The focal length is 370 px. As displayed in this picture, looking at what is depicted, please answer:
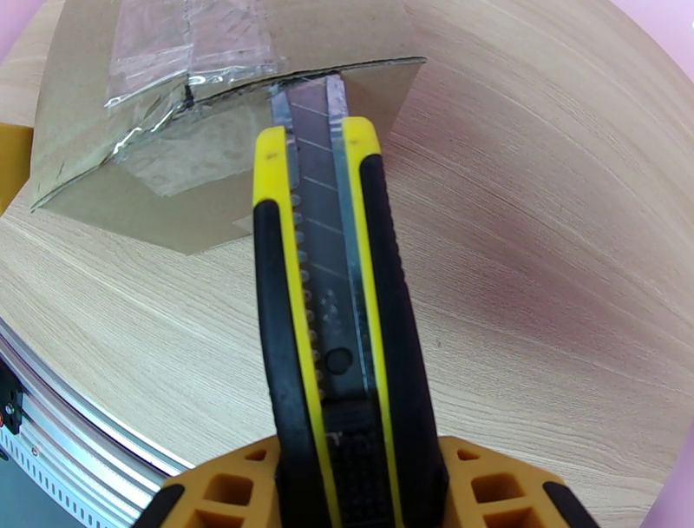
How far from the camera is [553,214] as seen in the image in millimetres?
264

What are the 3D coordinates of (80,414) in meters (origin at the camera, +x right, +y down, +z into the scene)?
(-0.246, 0.126, 0.224)

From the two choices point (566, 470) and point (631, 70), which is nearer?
point (566, 470)

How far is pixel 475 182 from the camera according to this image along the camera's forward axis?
25.9 cm

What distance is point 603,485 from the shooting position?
260 millimetres

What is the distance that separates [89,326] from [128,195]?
19.7 centimetres

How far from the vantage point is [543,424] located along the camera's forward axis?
25.6cm

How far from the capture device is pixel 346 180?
77mm

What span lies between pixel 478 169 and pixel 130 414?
336 mm

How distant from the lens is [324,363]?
0.072m

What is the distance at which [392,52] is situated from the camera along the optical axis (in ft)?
0.273

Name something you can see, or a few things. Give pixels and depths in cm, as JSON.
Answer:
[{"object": "yellow-black utility knife", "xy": [330, 287], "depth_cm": 7.4}, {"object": "box", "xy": [216, 77], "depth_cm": 7.5}]

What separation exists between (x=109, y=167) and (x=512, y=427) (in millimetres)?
303

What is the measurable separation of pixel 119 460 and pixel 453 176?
0.364 m

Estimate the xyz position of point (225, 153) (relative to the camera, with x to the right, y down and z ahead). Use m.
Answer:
(-0.043, -0.038, 0.107)

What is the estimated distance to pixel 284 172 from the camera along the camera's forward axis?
0.243 feet

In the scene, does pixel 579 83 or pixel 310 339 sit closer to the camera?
pixel 310 339
